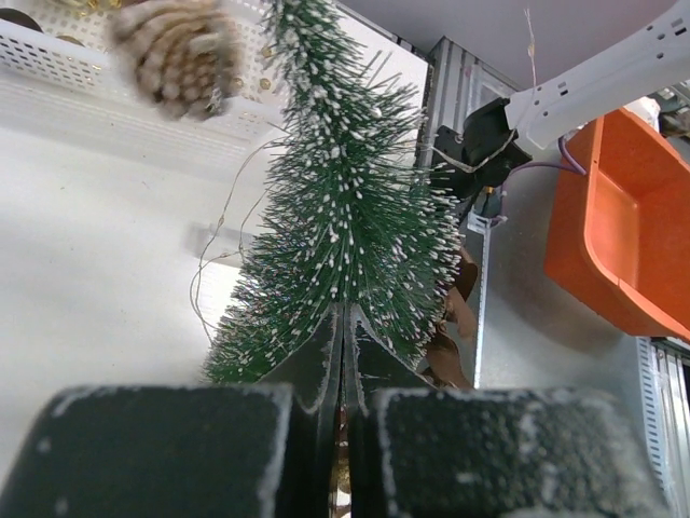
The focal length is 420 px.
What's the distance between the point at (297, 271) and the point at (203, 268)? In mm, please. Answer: 318
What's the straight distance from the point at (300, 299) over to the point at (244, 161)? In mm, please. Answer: 388
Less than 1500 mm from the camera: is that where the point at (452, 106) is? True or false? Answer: True
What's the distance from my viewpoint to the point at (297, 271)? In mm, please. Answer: 155
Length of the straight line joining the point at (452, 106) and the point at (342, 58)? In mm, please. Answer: 645
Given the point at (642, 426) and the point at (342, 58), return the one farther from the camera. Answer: point at (642, 426)
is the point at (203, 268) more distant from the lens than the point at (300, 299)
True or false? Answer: True
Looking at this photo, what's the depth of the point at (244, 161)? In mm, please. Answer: 505
